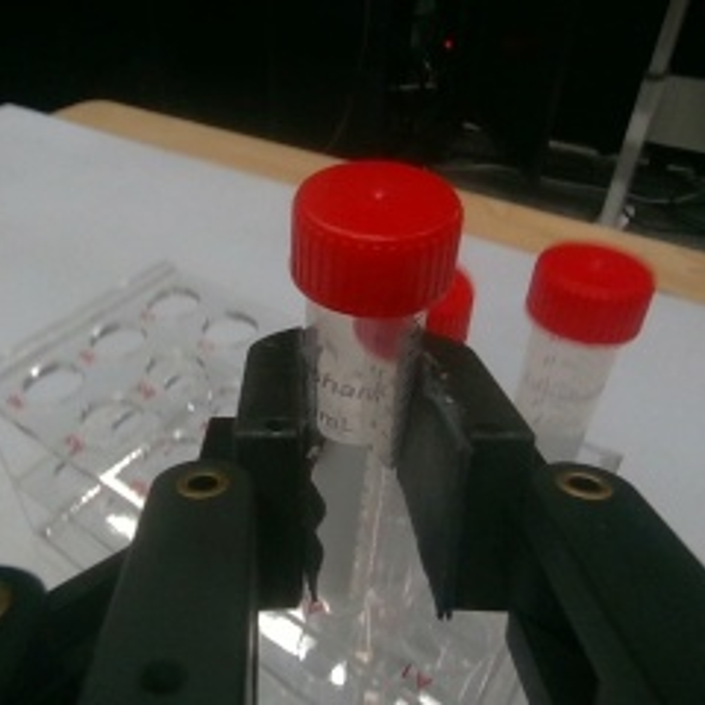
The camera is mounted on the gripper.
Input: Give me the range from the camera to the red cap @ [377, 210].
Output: 63 mm
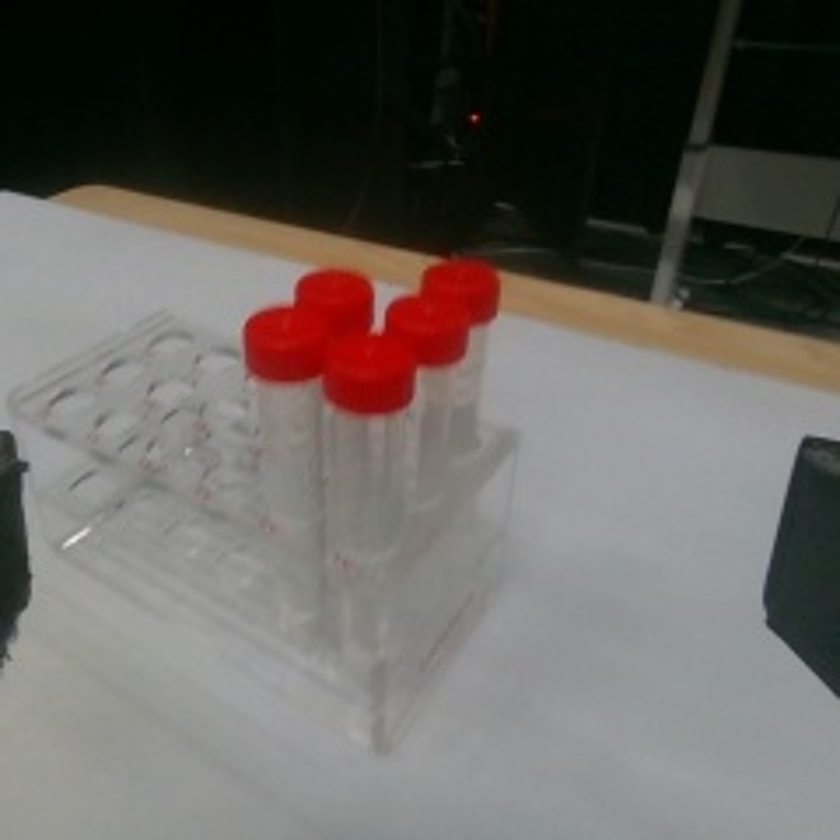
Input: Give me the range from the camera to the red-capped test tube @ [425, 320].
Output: 180 mm
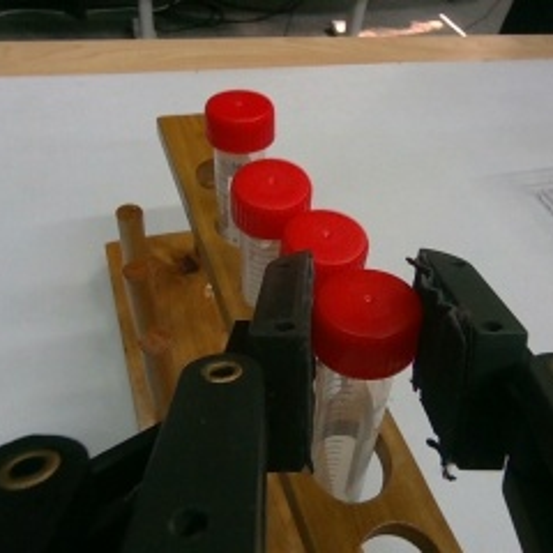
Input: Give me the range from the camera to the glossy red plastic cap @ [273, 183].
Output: 128 mm
